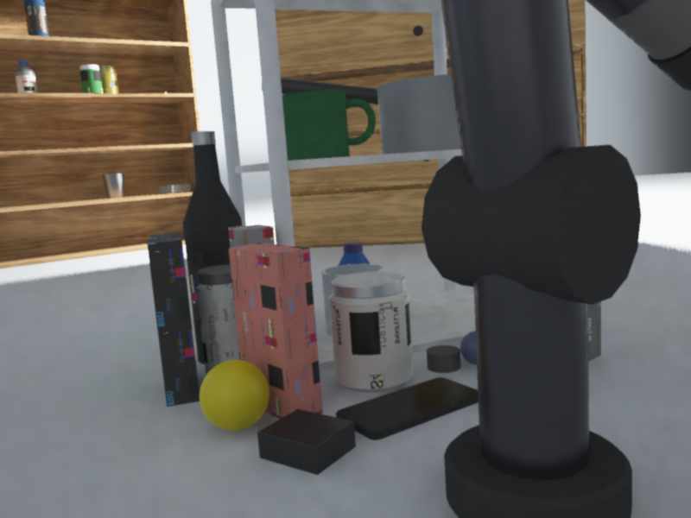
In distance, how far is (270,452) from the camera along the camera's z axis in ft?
1.702

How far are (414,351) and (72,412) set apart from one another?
1.339 feet

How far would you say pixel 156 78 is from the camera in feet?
7.543

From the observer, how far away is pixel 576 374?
391 mm

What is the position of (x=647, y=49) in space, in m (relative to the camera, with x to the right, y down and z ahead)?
(0.289, -0.201, 0.584)

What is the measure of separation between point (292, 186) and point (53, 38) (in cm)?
90.3

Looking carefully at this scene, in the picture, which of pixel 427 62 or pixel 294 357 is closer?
pixel 294 357

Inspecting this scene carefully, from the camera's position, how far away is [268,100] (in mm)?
674

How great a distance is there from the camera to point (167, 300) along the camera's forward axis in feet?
2.124

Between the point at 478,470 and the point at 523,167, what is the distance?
205mm

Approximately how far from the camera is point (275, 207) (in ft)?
2.275

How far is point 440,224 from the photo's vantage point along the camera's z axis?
405mm

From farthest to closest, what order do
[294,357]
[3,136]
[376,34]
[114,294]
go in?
[3,136]
[376,34]
[114,294]
[294,357]

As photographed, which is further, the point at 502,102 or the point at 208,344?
the point at 208,344

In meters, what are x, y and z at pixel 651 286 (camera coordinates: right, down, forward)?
(0.533, 0.047, 1.061)

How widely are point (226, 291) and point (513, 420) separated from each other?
0.409 meters

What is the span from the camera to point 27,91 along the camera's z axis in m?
1.983

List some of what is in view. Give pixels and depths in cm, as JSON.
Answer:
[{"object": "cylinder", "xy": [443, 358], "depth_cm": 70.3}, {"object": "phone", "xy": [408, 407], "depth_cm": 59.3}]
